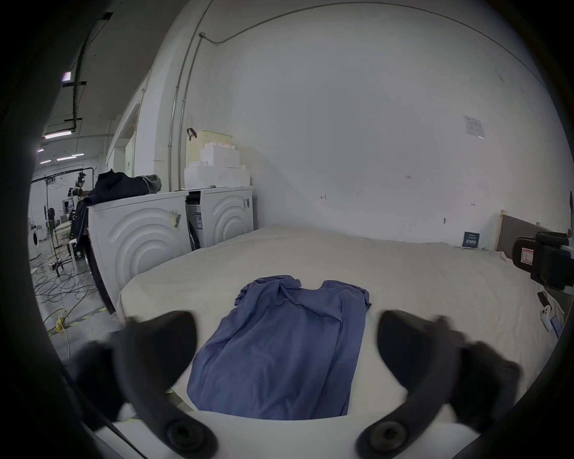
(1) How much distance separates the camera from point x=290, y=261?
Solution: 737 millimeters
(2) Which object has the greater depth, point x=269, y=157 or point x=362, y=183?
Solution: Point x=269, y=157
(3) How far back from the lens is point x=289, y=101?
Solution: 1208 millimeters
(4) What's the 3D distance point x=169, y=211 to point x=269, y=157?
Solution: 986 millimeters
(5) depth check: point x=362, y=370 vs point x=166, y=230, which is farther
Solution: Point x=166, y=230
